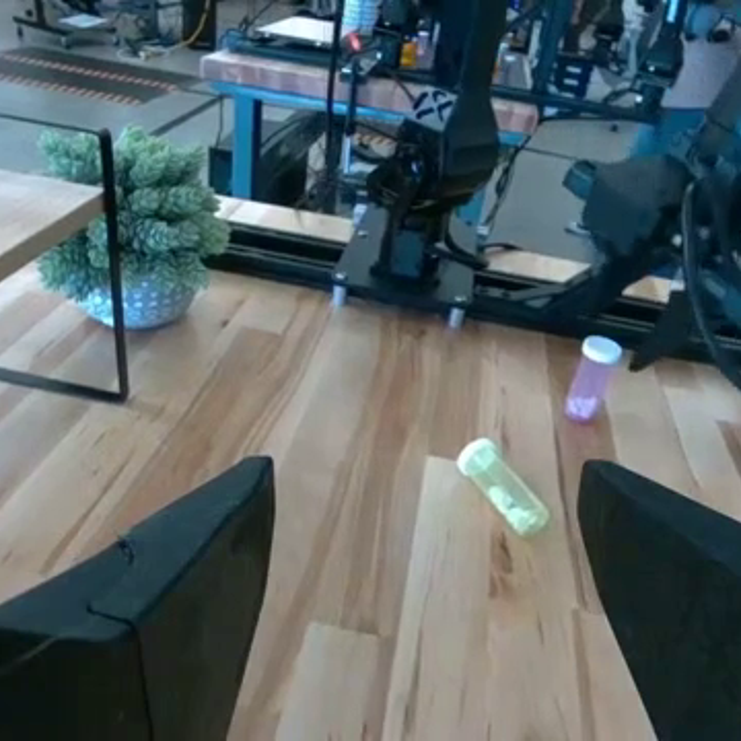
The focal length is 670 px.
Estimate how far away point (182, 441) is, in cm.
42.4
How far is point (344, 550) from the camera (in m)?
0.368
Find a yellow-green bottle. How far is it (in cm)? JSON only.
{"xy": [503, 488], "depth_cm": 41.2}
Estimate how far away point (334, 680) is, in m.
0.304
